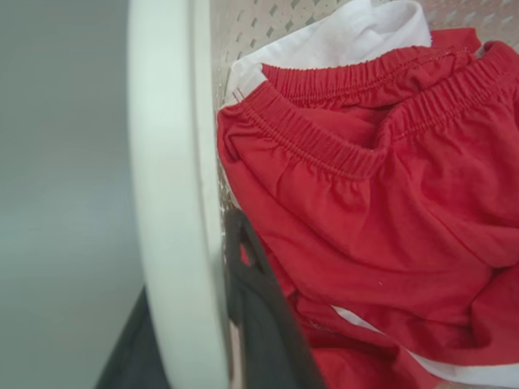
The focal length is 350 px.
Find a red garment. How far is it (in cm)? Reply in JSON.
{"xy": [427, 163], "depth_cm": 16.6}
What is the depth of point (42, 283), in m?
0.210
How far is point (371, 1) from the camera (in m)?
0.179
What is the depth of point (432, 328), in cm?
18.1
